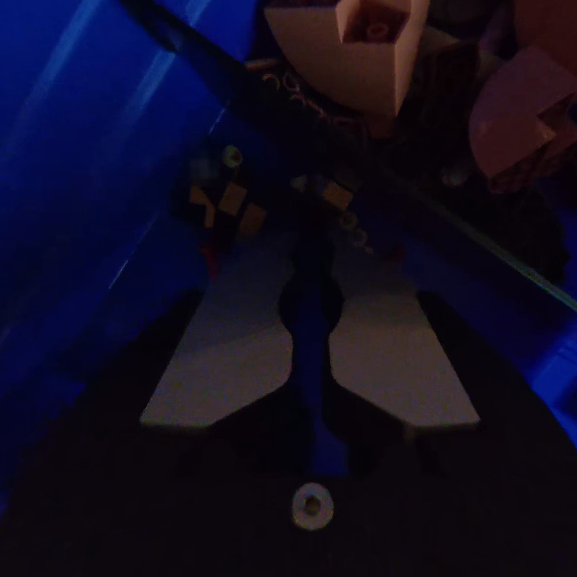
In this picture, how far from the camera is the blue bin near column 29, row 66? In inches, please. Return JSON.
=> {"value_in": 2.3}
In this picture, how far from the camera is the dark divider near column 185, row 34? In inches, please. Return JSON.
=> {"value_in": 2.4}
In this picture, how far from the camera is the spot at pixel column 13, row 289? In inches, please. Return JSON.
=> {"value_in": 3.7}
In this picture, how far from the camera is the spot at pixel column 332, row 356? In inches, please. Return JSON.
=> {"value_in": 3.0}
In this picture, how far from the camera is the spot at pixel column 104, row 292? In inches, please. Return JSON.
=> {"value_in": 5.8}
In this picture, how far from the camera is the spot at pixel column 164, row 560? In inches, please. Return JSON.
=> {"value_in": 1.9}
